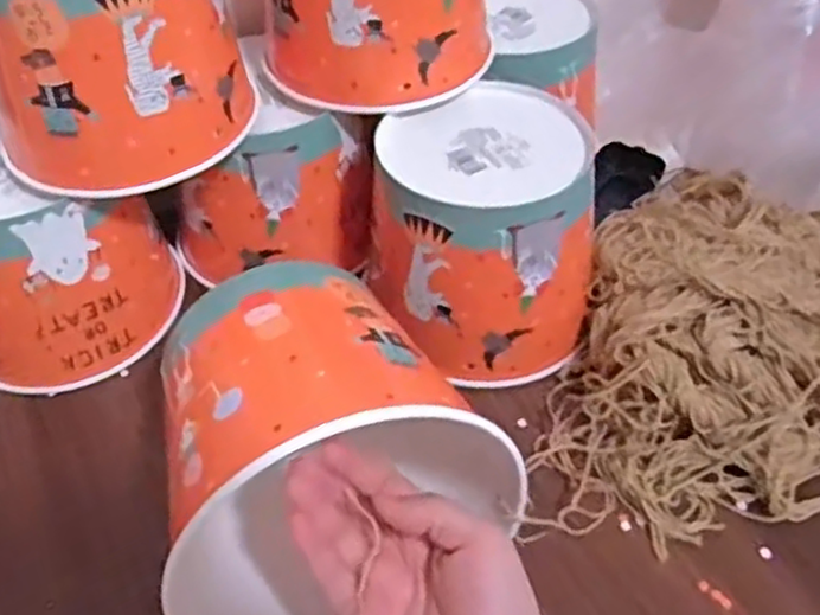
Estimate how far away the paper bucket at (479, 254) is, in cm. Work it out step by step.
Opposite edges: (479, 81), (479, 389)
True size: about 19.8 cm
Size in the image = 389 - 81 = 308 px
Focal length: about 810 px
Distance from the camera = focal length * true size / size in the image = 810 * 19.8 / 308 = 52.1 cm
